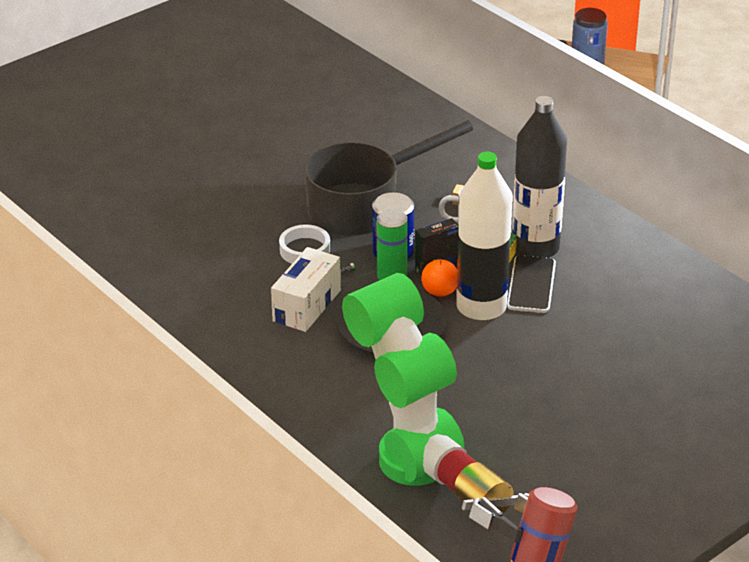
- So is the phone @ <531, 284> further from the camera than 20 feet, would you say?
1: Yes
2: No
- 2
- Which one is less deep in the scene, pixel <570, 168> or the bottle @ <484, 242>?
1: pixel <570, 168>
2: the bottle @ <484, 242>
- 2
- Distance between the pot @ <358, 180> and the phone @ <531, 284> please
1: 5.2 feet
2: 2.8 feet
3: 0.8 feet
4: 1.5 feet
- 4
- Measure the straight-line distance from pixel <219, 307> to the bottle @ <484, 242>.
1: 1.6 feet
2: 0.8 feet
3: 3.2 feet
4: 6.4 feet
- 1
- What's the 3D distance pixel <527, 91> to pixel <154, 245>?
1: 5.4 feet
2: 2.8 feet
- 2
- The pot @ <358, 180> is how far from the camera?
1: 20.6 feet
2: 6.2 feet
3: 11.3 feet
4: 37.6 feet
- 3
